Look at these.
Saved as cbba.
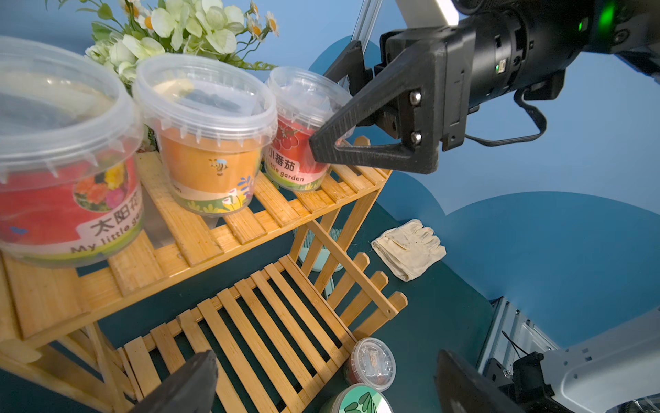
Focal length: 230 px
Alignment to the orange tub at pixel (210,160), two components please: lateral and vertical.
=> Left: 59 millimeters / up: 61 millimeters.
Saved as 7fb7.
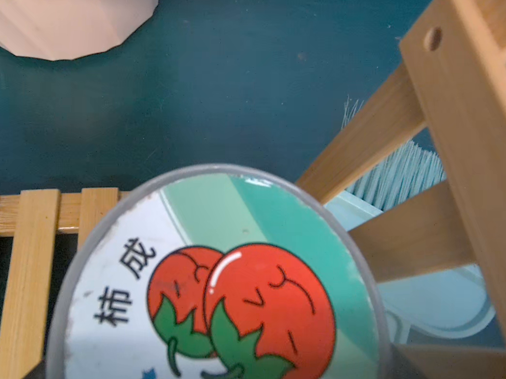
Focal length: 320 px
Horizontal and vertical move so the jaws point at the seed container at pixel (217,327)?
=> Right: 1 millimeter / up: 27 millimeters.
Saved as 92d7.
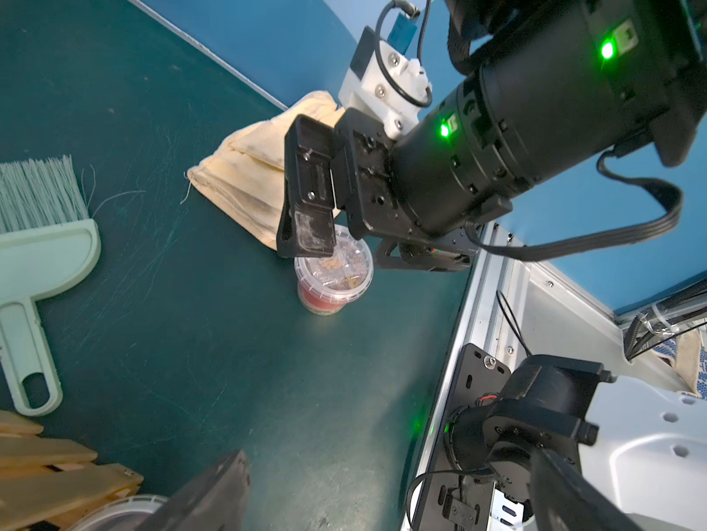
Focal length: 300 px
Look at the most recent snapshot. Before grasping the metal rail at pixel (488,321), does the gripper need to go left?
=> No.
